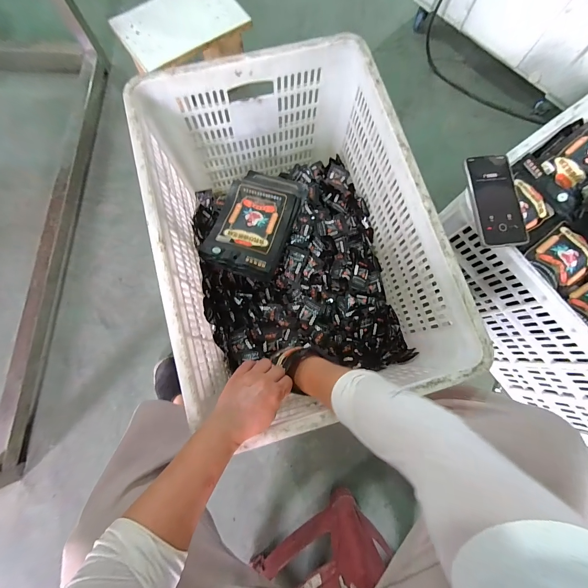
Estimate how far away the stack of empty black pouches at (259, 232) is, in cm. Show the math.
Edge pixels: (275, 177), (236, 273)
Actual size parallel to the image plane ~ 21.1 cm
Size in pixels = sqrt((275 - 236)**2 + (273 - 177)**2) = 104 px
Focal length ~ 290 px
Depth = focal length * actual size / size in pixels = 290 * 21.1 / 104 = 58.8 cm
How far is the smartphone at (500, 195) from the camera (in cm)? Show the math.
Edge pixels: (482, 156), (506, 246)
Actual size parallel to the image plane ~ 15.2 cm
Size in pixels = sqrt((506 - 482)**2 + (246 - 156)**2) = 93 px
Depth = focal length * actual size / size in pixels = 290 * 15.2 / 93 = 47.4 cm
